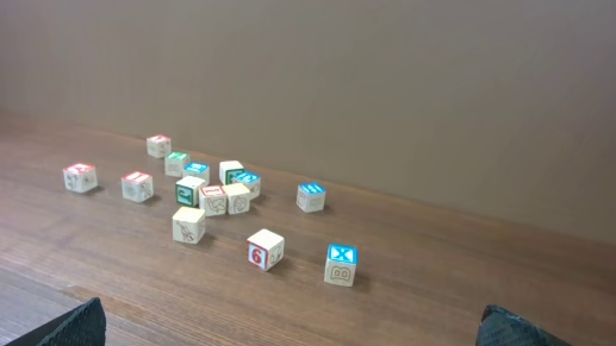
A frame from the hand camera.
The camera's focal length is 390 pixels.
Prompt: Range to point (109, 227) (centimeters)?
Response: 45.0

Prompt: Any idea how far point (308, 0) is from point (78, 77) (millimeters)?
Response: 482

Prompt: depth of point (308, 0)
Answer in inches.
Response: 22.4

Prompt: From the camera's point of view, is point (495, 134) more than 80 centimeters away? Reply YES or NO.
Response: NO.

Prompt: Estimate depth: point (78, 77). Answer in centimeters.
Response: 73.5

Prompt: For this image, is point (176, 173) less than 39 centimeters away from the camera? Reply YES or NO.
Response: NO.

